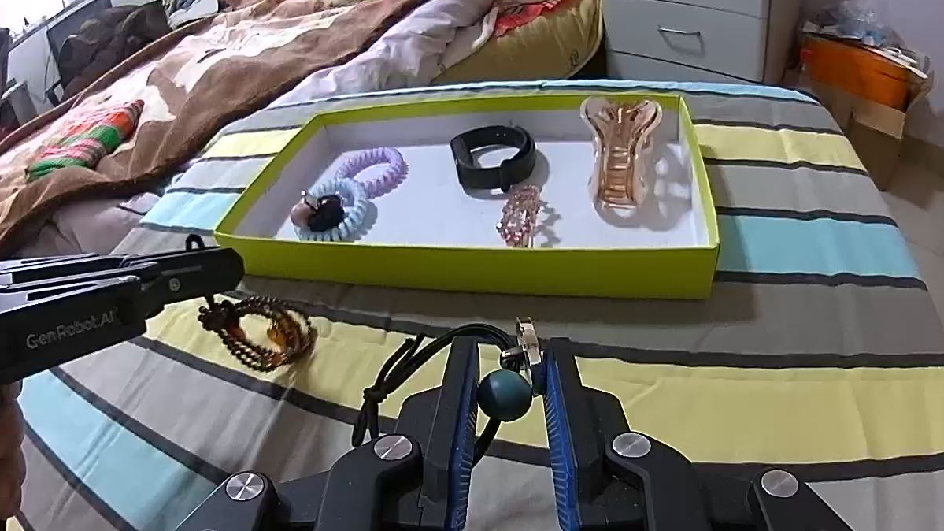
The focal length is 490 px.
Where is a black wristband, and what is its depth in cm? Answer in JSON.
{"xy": [476, 177], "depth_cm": 28.8}
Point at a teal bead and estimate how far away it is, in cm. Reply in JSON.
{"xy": [502, 394], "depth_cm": 10.8}
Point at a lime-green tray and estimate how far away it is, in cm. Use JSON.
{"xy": [668, 269], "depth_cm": 20.3}
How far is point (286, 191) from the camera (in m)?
0.324
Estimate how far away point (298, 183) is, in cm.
33.6
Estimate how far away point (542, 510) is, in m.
0.152
